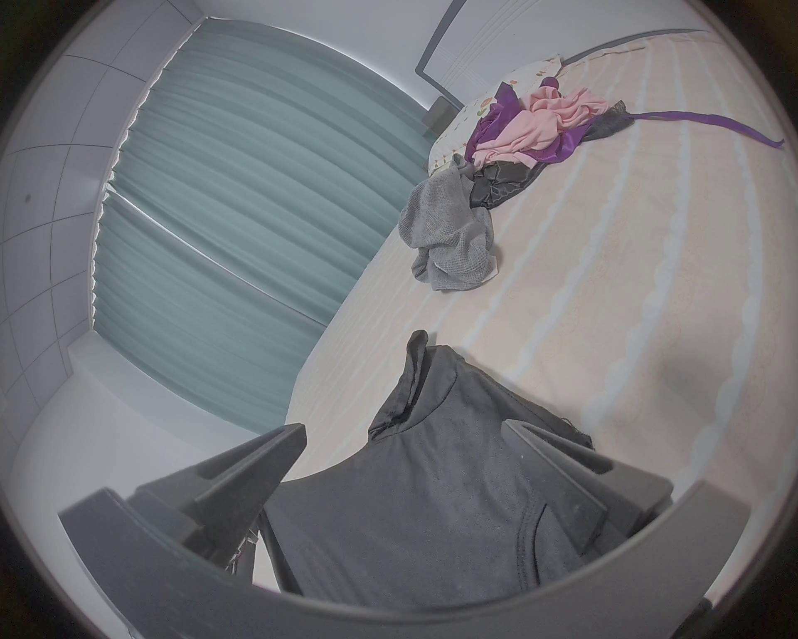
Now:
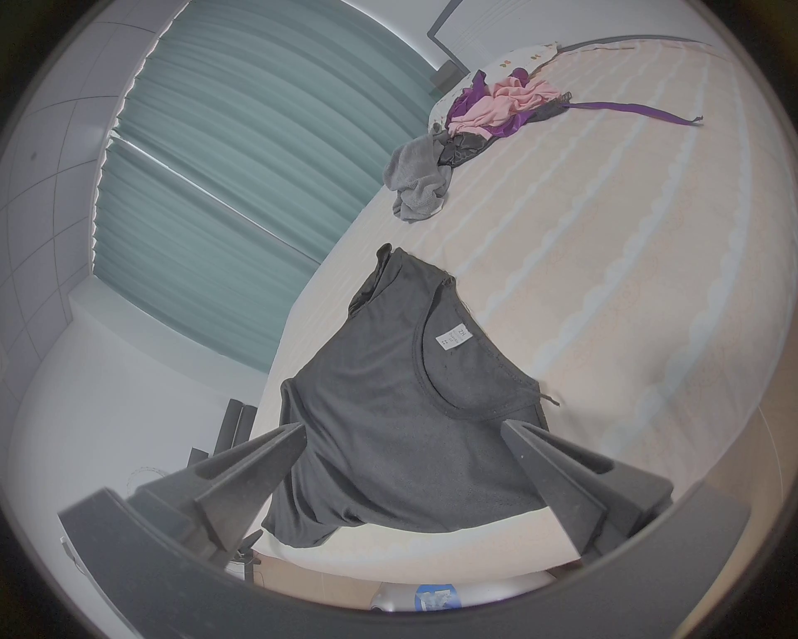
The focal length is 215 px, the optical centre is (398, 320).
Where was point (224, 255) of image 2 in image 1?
[224, 319]
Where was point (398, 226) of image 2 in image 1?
[425, 295]
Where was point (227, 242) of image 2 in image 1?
[227, 305]
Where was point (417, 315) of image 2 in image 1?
[514, 500]
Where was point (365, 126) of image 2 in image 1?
[363, 176]
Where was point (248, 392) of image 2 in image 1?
hidden
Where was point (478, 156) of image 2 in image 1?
[526, 191]
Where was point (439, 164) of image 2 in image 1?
[472, 205]
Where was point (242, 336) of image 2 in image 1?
[247, 402]
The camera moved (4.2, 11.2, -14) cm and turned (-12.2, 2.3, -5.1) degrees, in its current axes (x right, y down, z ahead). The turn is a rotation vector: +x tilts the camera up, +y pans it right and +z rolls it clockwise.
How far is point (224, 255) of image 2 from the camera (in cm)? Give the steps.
Match in image 1: (224, 319)
Lens distortion: too large to triangulate
Depth by eye ≈ 146.7 cm
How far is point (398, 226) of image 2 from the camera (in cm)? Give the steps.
Match in image 1: (425, 295)
Lens distortion: small
Without the rotation = (425, 295) rotated by (12.2, -2.3, 5.1) degrees = (422, 249)
Disparity in x = 422 − 398 = 24 px
Pixels from centre = 422 − 398 = 24 px
Depth = (focal length × move right − pixels from centre × move ahead) / disparity = (215 × 4.2 − 24 × (-14)) / 24 = (903 − (-336)) / 24 = 1239 / 24 = 51.6 cm
